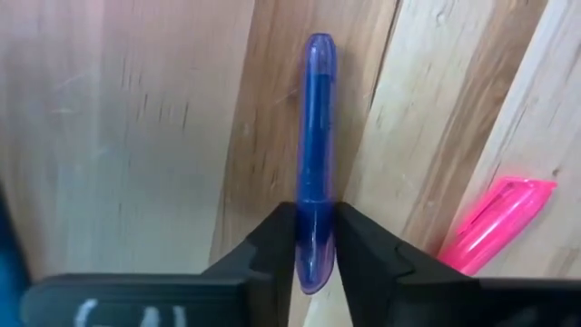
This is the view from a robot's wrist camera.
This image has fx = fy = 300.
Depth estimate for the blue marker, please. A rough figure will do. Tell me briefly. It's 8cm away.
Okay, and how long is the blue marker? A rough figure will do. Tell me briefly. 8cm end to end.
